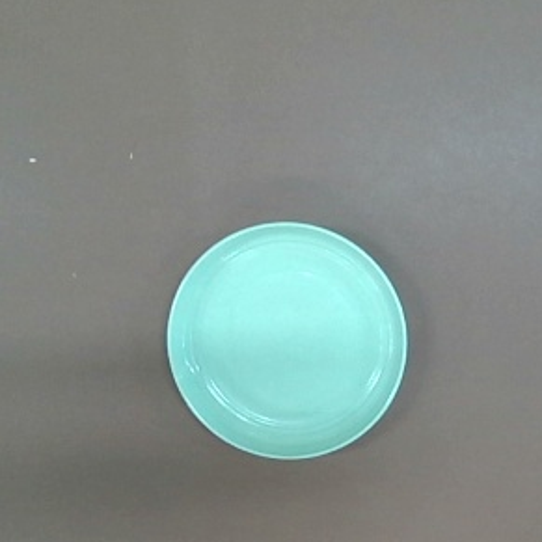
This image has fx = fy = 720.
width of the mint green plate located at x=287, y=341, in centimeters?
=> Maybe 19.9 cm.
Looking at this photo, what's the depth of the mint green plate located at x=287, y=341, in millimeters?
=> Roughly 618 mm.
